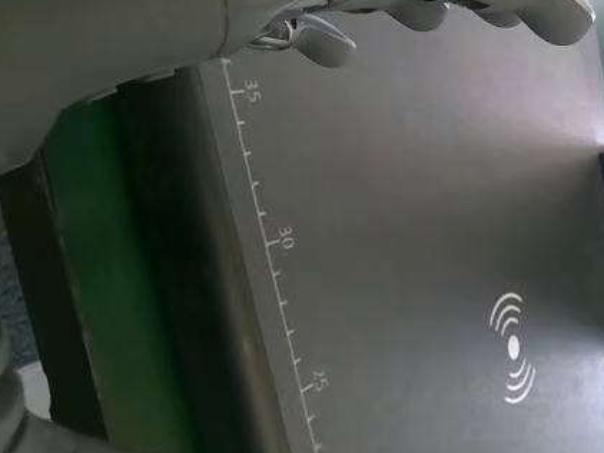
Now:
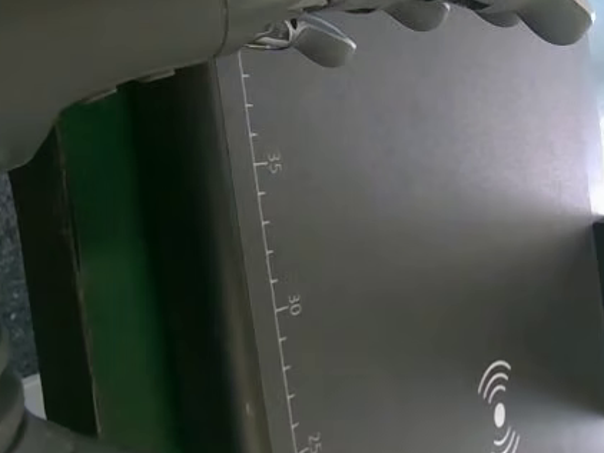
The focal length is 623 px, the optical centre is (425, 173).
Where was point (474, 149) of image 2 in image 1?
[469, 77]
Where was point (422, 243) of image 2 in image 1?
[421, 174]
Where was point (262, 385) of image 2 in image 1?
[261, 319]
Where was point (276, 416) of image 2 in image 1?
[279, 351]
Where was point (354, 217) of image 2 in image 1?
[346, 147]
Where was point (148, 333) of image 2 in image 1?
[139, 276]
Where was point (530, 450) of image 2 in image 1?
[547, 382]
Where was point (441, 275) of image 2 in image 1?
[443, 206]
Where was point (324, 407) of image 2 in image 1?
[329, 341]
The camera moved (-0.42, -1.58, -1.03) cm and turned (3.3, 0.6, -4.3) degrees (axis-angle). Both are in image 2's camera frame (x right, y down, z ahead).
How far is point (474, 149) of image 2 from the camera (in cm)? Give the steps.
Same point in image 1: (469, 77)
Lens distortion: small
Corrected for the turn = (469, 77) rotated by (-3.3, -0.6, 4.3) degrees = (468, 117)
Disparity in y = 117 - 149 = -32 px
Pixels from centre = 117 - 173 = -56 px
Depth = (focal length × move down - pixels from centre × move ahead) / disparity = (623 × (-1.58) - (-56) × (-1.03)) / (-32) = (-984.34 - 57.68) / (-32) = -1042.02 / (-32) = 32.6 cm
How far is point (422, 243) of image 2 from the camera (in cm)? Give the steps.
Same point in image 1: (421, 174)
Lens distortion: small
Corrected for the turn = (421, 174) rotated by (-3.3, -0.6, 4.3) degrees = (413, 209)
Disparity in y = 209 - 243 = -34 px
Pixels from centre = 209 - 173 = 36 px
Depth = (focal length × move down - pixels from centre × move ahead) / disparity = (623 × (-1.58) - 36 × (-1.03)) / (-34) = (-984.34 - (-37.08)) / (-34) = -947.26 / (-34) = 27.9 cm
